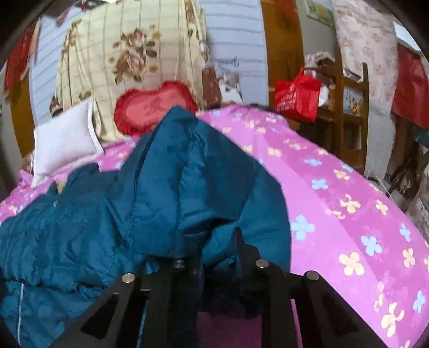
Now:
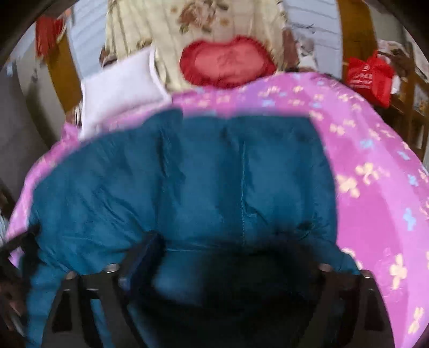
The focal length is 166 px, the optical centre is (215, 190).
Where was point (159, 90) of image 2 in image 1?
[94, 143]
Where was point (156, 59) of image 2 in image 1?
[93, 111]
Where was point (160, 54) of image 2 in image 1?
[97, 105]
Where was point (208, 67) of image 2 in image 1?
[136, 116]
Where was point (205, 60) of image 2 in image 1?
[134, 110]
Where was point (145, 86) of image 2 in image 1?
[82, 139]
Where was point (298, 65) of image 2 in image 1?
[221, 102]
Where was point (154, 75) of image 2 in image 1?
[90, 128]
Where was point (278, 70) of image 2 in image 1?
[199, 110]
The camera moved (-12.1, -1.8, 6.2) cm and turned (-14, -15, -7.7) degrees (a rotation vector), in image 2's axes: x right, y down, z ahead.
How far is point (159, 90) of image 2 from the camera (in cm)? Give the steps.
Same point in image 1: (94, 143)
Lens distortion: too large to triangulate
Depth ≈ 54.3 cm
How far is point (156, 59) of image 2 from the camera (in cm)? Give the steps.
Same point in image 1: (93, 111)
Lens distortion: too large to triangulate
Depth ≈ 55.9 cm
